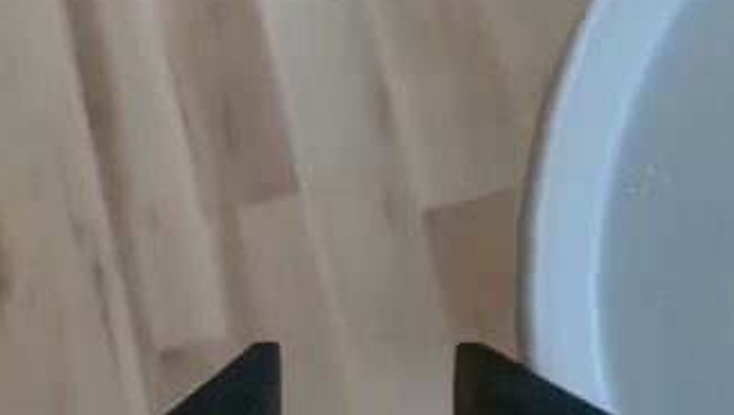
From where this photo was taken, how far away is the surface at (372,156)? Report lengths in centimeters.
29.4
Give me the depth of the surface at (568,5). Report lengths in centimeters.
28.5
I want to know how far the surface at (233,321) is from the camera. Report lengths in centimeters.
30.1
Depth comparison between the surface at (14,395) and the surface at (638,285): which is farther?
surface at (14,395)
